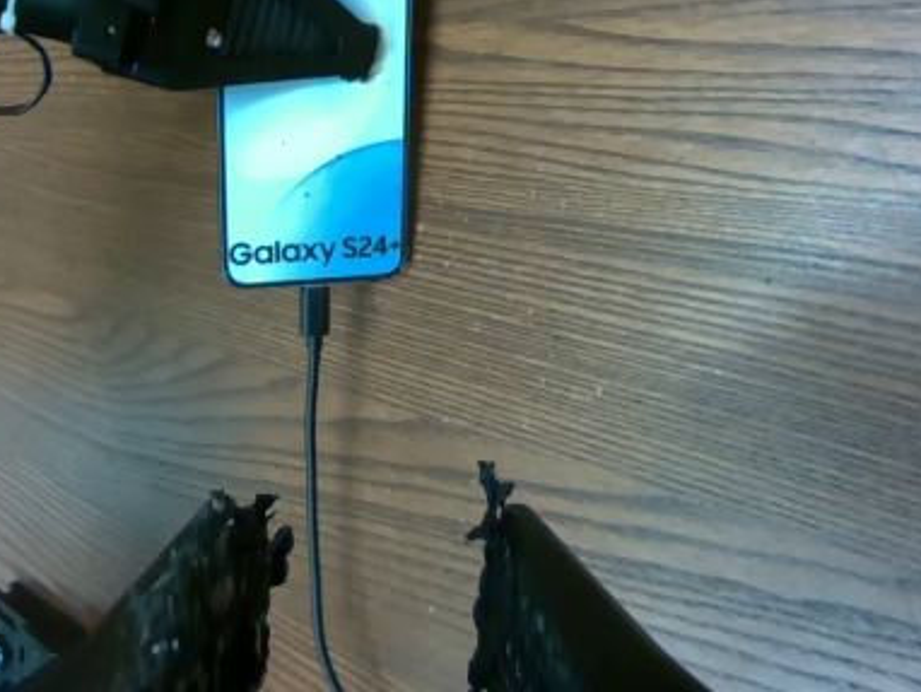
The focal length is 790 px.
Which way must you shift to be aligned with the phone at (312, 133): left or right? Left.
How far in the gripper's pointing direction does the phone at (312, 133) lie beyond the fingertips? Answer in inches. 8.9 inches.
